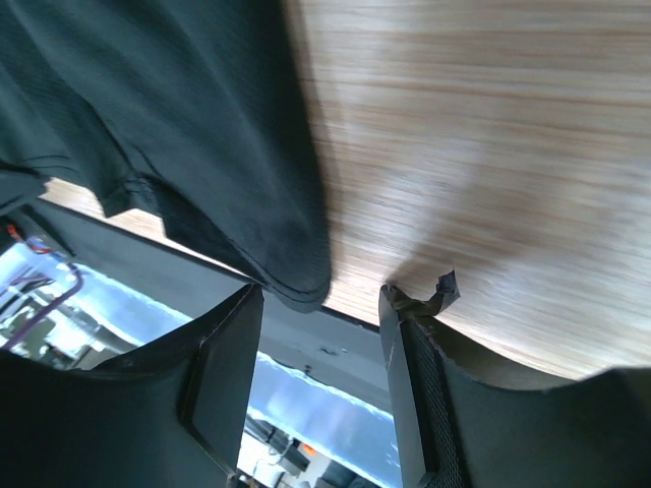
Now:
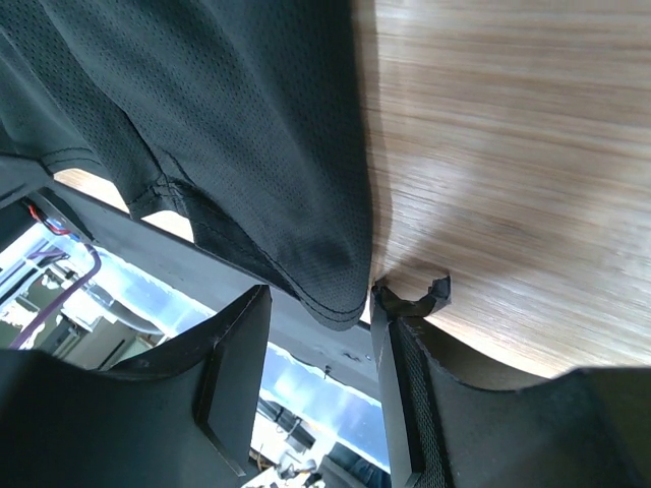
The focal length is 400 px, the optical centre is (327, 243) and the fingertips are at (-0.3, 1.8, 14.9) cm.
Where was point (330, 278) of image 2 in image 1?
[292, 257]
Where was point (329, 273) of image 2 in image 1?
[290, 254]
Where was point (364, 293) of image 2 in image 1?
[327, 271]
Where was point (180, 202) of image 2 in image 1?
[151, 197]
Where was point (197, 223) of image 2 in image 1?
[168, 215]
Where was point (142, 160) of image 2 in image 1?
[112, 154]
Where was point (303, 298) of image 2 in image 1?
[270, 282]
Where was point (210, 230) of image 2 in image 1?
[179, 222]
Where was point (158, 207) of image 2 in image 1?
[130, 204]
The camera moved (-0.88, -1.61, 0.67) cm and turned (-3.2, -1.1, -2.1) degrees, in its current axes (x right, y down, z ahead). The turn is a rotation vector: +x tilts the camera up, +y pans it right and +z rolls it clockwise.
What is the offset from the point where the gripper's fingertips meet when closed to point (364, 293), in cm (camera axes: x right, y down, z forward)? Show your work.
Match in image 1: (327, 271)
Lens distortion: small
With the camera's turn undone = (327, 271) rotated by (3.2, 1.1, 2.1) degrees = (334, 249)
Disparity in y = 249 − 293 = -44 px
Pixels from centre = 249 − 243 = 6 px
Depth = (focal length × move down − pixels from centre × move ahead) / disparity = (400 × (-1.61) − 6 × 0.67) / (-44) = (-644 − 4.02) / (-44) = -648.02 / (-44) = 14.7 cm
Right of the camera = (x − centre x) × depth / focal length = (364 − 327) × 14.7 / 400 = 1.4 cm
Down from the camera = (y − centre y) × depth / focal length = (293 − 243) × 14.7 / 400 = 1.8 cm
Offset = (right, down, depth) − fingertips = (1.4, 1.8, 14.7) − (-0.3, 1.8, 14.9) = (1.7, 0.0, -0.2) cm
Is that point where the fingertips would close? yes
